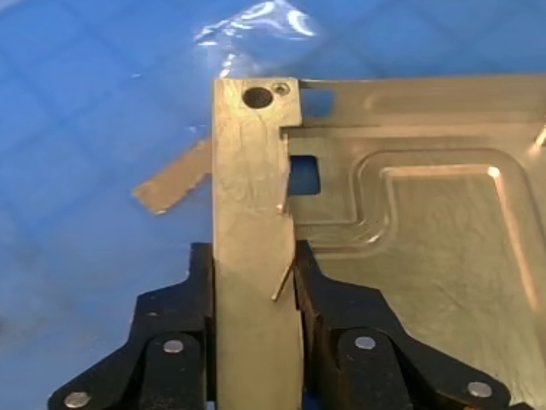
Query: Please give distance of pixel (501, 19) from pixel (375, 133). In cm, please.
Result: 11
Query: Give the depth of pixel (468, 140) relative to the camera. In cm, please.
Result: 26
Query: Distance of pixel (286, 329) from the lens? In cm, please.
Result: 15
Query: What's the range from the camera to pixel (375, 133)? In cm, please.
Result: 26
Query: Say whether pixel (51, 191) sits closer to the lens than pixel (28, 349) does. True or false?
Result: False.
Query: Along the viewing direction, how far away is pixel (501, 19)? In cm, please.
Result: 33
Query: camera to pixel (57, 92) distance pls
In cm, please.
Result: 30
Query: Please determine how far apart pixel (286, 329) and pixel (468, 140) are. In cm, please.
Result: 14
